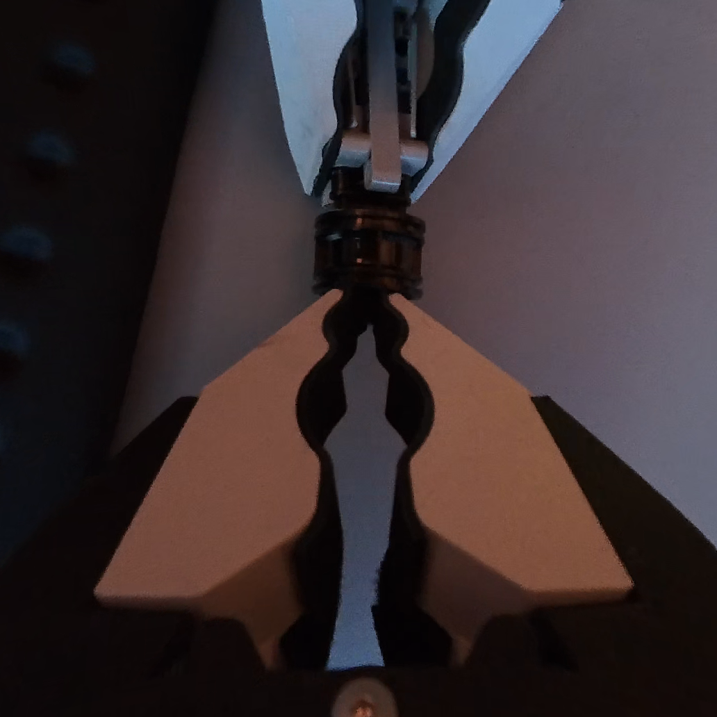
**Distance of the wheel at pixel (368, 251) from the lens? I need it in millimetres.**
around 140 millimeters

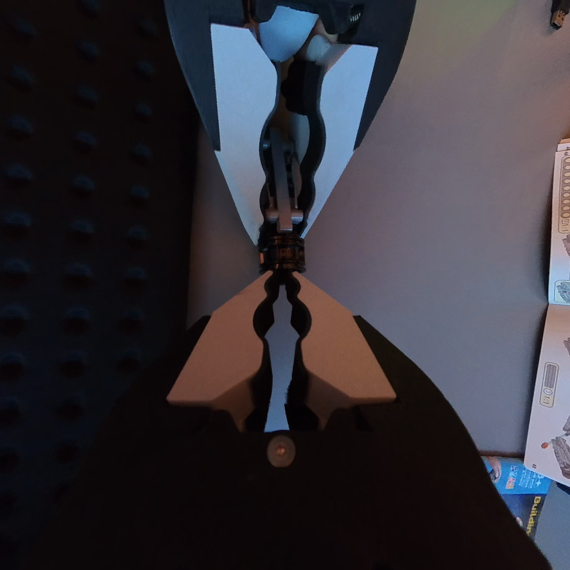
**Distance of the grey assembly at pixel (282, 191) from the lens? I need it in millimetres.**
around 145 millimeters

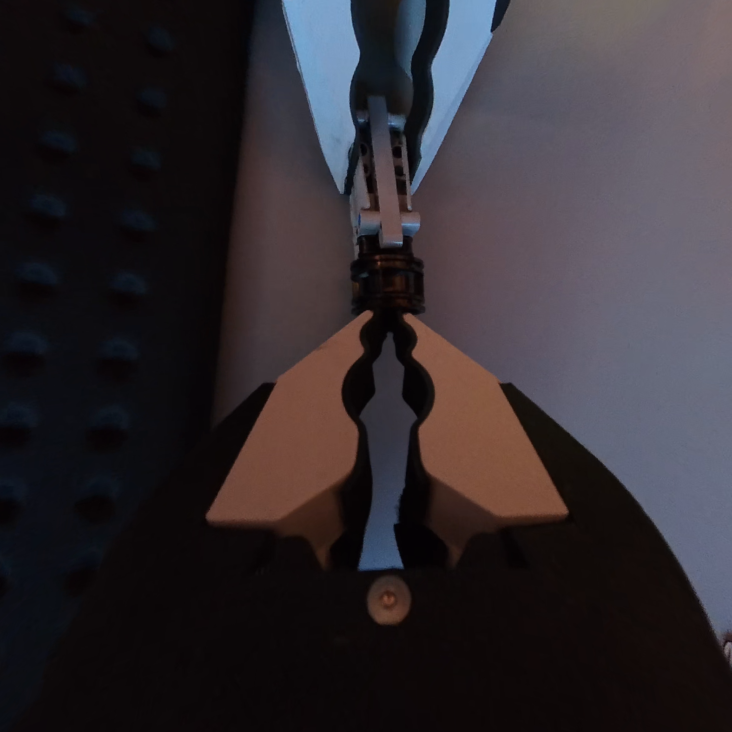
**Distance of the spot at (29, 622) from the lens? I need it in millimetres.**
around 124 millimeters

